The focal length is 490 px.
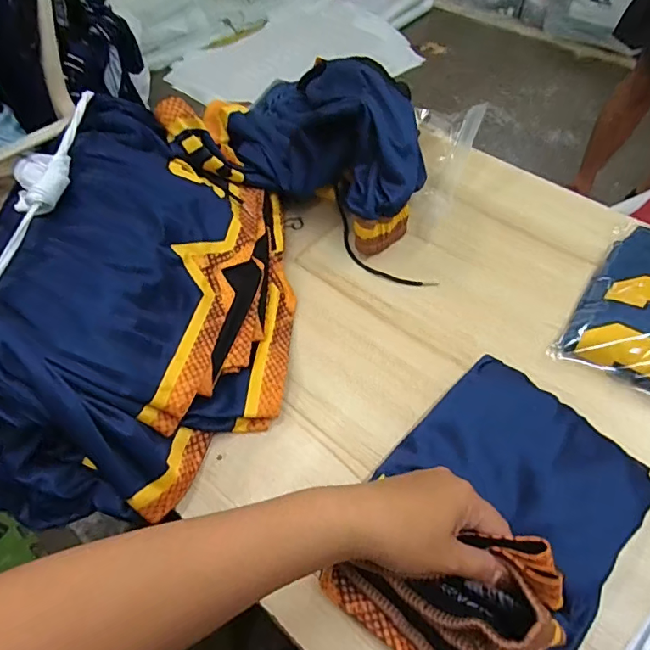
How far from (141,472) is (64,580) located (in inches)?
6.55

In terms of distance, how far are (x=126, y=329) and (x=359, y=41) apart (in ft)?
8.381

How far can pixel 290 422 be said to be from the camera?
478 millimetres

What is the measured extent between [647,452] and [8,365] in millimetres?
548

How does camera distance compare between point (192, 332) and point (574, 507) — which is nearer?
point (574, 507)

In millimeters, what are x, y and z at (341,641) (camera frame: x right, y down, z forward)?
(13, 241, 371)

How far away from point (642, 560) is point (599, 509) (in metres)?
0.071

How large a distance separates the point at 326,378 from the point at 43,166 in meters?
0.350

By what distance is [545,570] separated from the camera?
0.316m

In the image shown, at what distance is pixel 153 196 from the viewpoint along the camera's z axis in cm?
51.6

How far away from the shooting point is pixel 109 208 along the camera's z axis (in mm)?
489

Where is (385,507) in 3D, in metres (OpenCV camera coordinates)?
(0.038, 0.114, 0.304)

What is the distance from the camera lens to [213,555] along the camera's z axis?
26.4 centimetres

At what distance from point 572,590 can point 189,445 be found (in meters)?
0.331

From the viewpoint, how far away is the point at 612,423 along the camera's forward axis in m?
0.462

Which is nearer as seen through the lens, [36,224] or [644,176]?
[36,224]

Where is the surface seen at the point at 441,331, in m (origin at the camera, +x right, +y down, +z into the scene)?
(0.127, 0.007, 0.530)

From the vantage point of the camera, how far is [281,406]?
486 millimetres

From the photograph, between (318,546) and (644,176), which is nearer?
(318,546)

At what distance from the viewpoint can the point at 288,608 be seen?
38.4 cm

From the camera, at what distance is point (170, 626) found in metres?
0.249

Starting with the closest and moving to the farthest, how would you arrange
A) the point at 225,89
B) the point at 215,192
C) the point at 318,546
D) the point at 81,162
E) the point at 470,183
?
the point at 318,546
the point at 81,162
the point at 215,192
the point at 470,183
the point at 225,89

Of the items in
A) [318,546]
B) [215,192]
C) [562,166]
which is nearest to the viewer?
[318,546]
